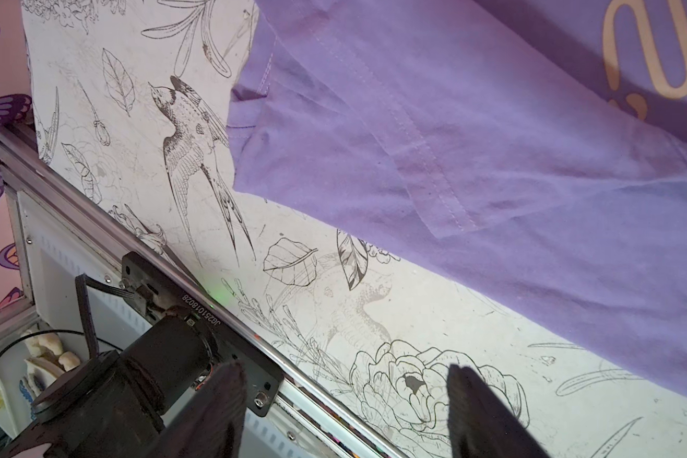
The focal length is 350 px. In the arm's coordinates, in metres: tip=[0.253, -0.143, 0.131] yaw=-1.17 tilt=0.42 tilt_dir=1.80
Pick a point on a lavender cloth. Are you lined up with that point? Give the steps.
Lavender cloth: pixel (406, 124)
Spot straight below the gripper: (433, 199)
Gap right in the image ≈ -0.019 m
Gap up in the image ≈ 0.038 m
Image right, in the arm's axes = (cos(yaw), sin(yaw)) = (cos(-1.17), sin(-1.17)) = (0.390, -0.921)
Image up, in the arm's axes = (-sin(yaw), cos(yaw)) = (0.921, 0.390)
Move = gap right × image right + gap up × image up = -0.019 × (0.390, -0.921) + 0.038 × (0.921, 0.390) = (0.028, 0.032) m
Goal = tip + move = (0.253, -0.143) + (0.028, 0.032) = (0.281, -0.111) m
Length of the move = √(0.028² + 0.032²) = 0.043 m
Lined up (within 0.02 m)? 0.043 ≥ 0.02, so no
